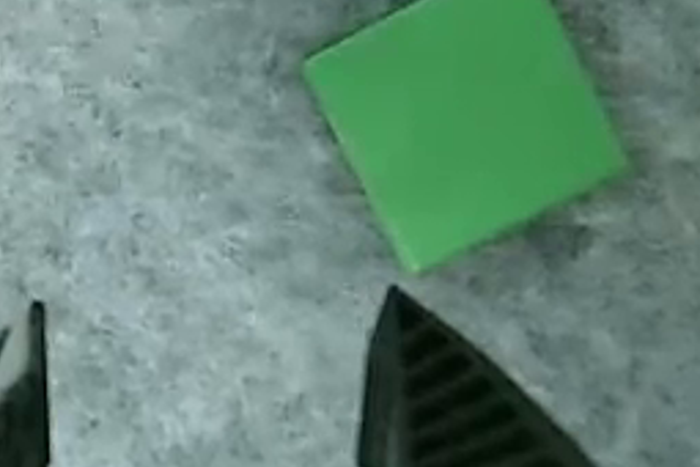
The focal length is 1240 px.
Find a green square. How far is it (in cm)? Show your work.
Position in the image: (462, 108)
Endpoints: (352, 168), (578, 55)
Size in the image = √((578 - 352)² + (168 - 55)²) = 253 px
Real size ≈ 3.6 cm
Distance from the camera = focal length × real size / size in the image = 1240 × 3.6 / 253 = 17.6 cm
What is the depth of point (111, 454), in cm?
19.5
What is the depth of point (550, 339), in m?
0.191
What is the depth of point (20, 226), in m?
0.192
